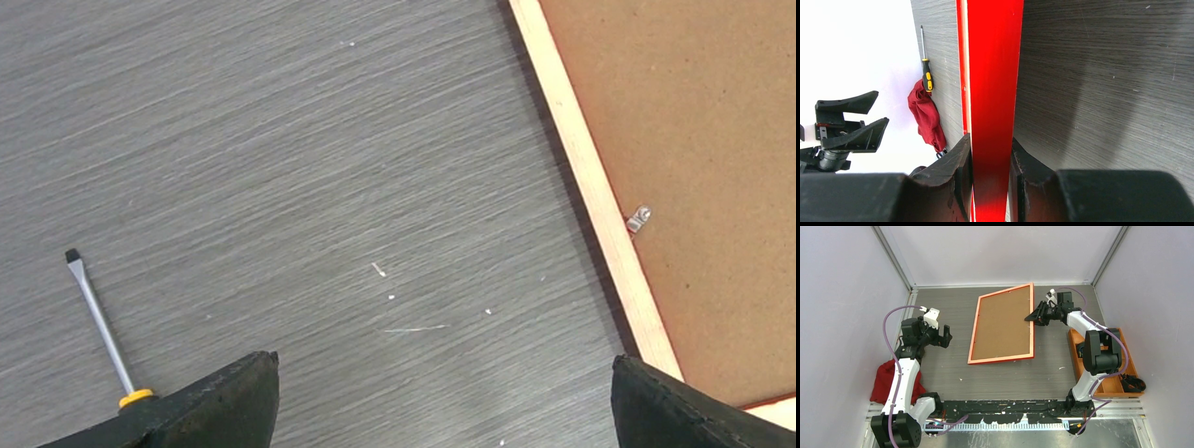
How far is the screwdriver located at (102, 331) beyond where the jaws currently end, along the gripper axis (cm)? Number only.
10.7

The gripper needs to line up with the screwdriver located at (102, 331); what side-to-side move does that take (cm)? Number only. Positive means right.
-19.6

